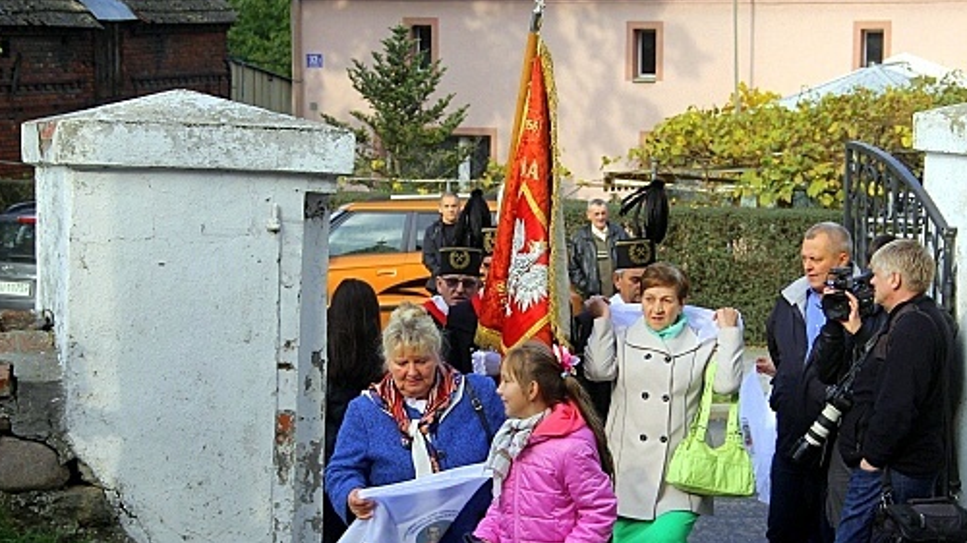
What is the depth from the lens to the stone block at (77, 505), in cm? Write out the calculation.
Edges: (49, 505), (111, 506)
Physical span parallel to the image plane ≈ 23.8 cm
Span in the image = √((111 - 49)² + (506 - 505)²) = 62 px
Focal length ≈ 2930 px
Depth = focal length · physical span / span in the image = 2930 · 23.8 / 62 = 1124.7 cm
